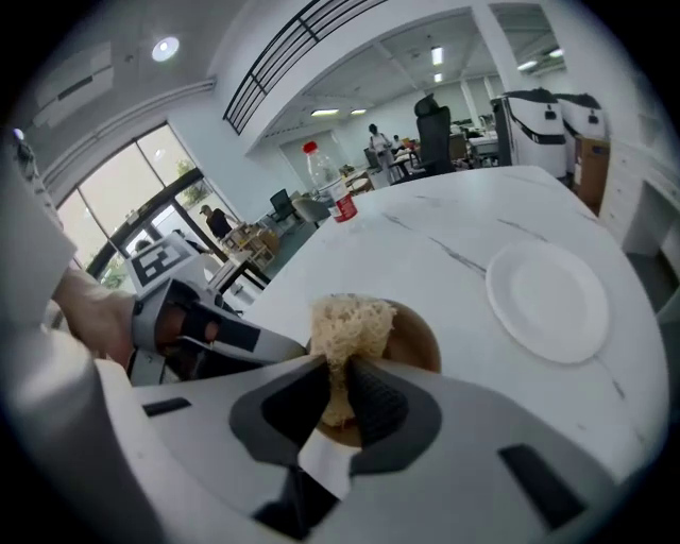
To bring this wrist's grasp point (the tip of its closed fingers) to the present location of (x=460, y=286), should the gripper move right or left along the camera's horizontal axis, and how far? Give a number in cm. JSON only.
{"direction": "right", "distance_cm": 14.9}

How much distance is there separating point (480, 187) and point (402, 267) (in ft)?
0.99

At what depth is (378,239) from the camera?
0.32 metres

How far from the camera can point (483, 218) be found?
214 millimetres

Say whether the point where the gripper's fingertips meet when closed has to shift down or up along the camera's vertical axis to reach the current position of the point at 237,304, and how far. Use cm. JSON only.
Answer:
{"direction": "down", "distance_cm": 44.8}

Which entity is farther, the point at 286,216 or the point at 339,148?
the point at 339,148

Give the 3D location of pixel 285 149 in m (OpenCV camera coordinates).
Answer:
(-1.679, -3.775, 3.923)

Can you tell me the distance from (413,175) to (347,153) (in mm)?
5445

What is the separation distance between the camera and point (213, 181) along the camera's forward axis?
8.735ft

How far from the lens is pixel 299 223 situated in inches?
162.12

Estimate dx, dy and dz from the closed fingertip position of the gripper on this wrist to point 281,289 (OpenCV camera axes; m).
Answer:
(-0.134, -0.020, 0.254)

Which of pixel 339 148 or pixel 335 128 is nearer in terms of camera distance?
pixel 335 128

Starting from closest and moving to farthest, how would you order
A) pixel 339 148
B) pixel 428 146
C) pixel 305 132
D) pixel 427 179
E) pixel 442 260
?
pixel 442 260 < pixel 427 179 < pixel 428 146 < pixel 305 132 < pixel 339 148

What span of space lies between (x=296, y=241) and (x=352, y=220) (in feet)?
10.04

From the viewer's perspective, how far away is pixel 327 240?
1.399 feet

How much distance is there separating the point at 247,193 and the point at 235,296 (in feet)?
8.06

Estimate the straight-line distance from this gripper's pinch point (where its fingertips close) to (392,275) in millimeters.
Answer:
159

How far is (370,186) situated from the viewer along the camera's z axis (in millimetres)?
2333

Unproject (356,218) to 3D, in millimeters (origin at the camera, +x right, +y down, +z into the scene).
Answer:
(36, -139, 375)

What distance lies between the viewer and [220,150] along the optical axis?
2625mm

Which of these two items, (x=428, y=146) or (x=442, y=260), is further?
(x=428, y=146)

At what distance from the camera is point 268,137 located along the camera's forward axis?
3451mm

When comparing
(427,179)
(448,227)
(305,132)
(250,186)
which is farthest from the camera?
(305,132)

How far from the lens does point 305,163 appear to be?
451.3 centimetres

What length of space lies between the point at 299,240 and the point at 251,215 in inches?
59.76

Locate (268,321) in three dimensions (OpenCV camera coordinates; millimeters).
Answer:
(-146, 91, 297)

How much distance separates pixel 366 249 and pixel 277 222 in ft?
12.58
